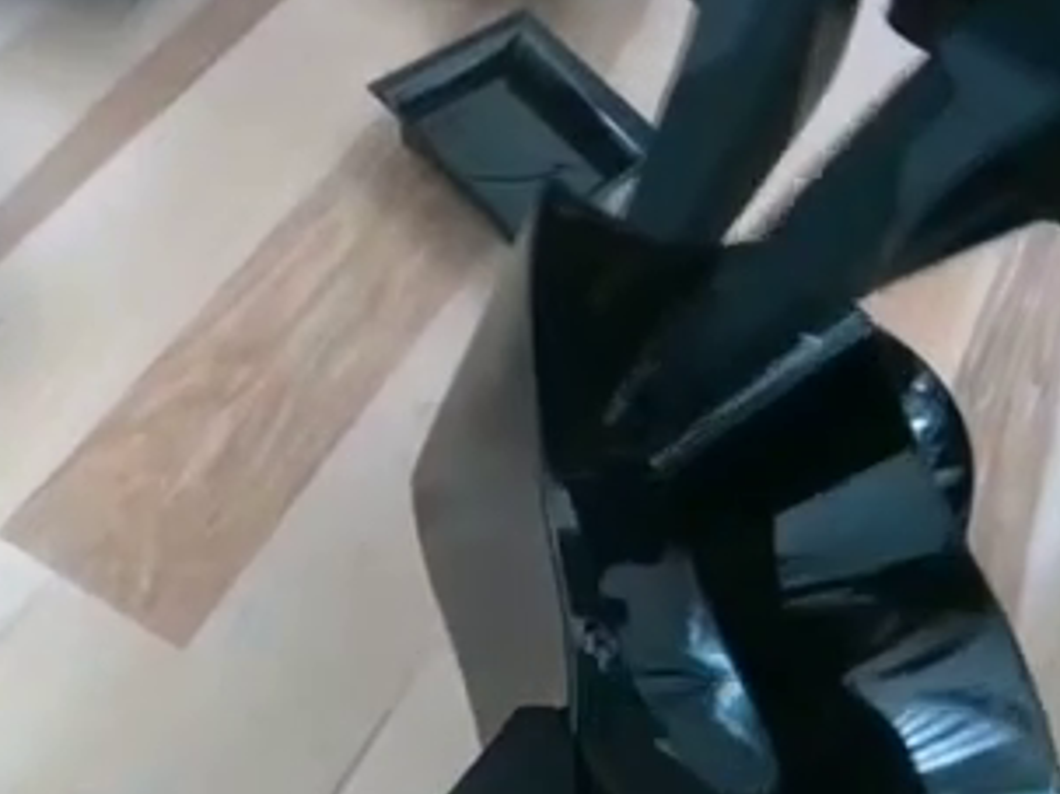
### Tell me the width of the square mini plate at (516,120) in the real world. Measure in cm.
6.1

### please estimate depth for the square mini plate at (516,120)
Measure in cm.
32.0

